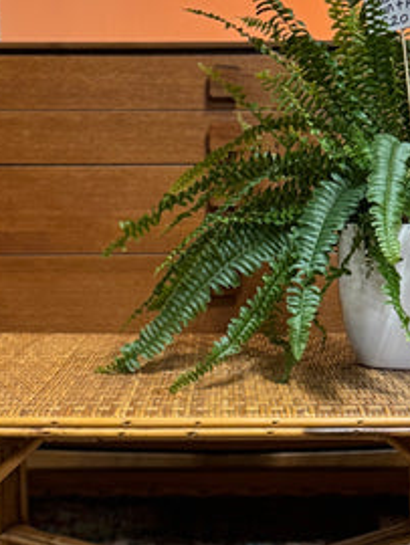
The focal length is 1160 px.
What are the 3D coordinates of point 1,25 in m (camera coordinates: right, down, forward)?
(-0.44, -0.53, 2.55)

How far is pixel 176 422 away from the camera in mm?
1159

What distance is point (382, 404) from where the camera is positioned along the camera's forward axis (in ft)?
3.95

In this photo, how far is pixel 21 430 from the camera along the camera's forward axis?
1.17 m

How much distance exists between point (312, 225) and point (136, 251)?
0.83 m

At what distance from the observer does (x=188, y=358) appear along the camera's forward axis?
1519 millimetres

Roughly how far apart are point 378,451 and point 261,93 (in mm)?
672

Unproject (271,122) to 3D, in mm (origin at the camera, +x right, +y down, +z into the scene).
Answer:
(81, -181, 1424)

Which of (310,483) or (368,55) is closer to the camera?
(368,55)

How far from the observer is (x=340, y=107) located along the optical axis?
1.38 meters

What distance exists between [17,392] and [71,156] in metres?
0.84

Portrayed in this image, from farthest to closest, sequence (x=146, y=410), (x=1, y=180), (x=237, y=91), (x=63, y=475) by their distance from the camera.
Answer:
(x=63, y=475) > (x=1, y=180) > (x=237, y=91) > (x=146, y=410)

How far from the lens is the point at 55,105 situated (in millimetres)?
2046

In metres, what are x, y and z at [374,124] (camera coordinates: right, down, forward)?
(0.20, -0.17, 1.37)

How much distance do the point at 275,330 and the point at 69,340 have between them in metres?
0.36

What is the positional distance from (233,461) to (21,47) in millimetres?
823

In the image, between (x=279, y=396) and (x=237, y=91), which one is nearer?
(x=279, y=396)

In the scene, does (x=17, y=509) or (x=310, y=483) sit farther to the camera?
(x=310, y=483)

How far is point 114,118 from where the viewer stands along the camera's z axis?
205 cm

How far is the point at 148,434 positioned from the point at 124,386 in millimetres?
155

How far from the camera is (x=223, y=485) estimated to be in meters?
2.37

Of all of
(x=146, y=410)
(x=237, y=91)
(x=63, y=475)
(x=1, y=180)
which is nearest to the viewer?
(x=146, y=410)

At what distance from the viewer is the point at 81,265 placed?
81.4 inches
